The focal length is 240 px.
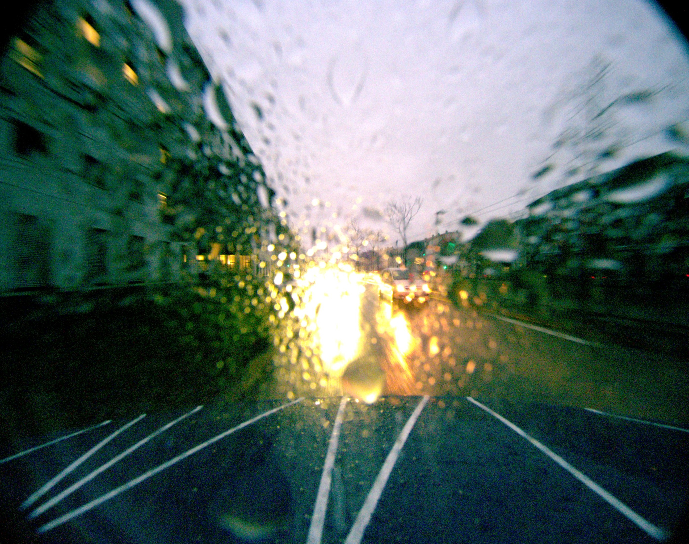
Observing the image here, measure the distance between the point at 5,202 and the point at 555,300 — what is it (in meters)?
18.4

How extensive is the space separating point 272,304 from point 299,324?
4428mm

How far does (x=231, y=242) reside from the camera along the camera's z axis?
24.4ft

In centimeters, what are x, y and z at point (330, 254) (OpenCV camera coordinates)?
(-106, -137, 1609)

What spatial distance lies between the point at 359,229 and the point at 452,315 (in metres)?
39.3

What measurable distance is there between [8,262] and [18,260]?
584mm

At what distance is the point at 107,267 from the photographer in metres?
12.9

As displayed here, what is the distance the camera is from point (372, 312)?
9.11 m

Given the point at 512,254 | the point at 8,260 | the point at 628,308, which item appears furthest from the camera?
the point at 512,254

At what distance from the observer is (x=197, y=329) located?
5.64 meters

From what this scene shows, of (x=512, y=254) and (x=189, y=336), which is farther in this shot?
(x=512, y=254)

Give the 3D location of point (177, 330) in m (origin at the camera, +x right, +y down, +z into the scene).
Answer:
(-3.85, 1.26, 5.54)

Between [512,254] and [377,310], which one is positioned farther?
[512,254]

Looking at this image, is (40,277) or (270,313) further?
(40,277)

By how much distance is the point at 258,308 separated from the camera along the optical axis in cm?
1007

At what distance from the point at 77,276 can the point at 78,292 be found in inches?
28.5

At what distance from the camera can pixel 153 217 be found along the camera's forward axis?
53.7 feet

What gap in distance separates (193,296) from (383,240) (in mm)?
20591

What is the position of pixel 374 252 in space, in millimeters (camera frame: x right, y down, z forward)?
(3819, -2969, 32348)

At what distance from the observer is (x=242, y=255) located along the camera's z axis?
43605 mm

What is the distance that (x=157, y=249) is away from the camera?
16.7m

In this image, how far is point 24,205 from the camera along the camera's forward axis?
9.20 metres

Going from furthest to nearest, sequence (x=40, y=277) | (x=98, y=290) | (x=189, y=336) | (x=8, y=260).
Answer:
(x=98, y=290) > (x=40, y=277) > (x=8, y=260) > (x=189, y=336)
